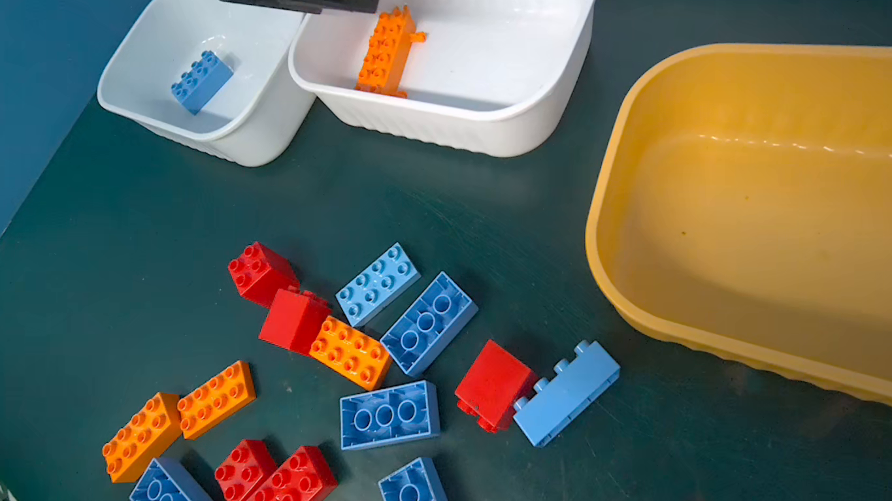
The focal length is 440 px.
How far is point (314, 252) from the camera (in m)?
0.39
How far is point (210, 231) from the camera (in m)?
0.44
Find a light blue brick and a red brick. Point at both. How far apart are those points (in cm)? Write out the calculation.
Light blue brick: at (566, 394), depth: about 25.3 cm
Red brick: at (492, 384), depth: about 27.0 cm
Gap in the image plane: about 4.1 cm
Depth gap = 27.0 - 25.3 = 1.7 cm
Straight-line distance = sqrt(gap in the image plane^2 + depth gap^2) = sqrt(4.1^2 + 1.7^2) = 4.4 cm
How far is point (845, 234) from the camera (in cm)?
26.1
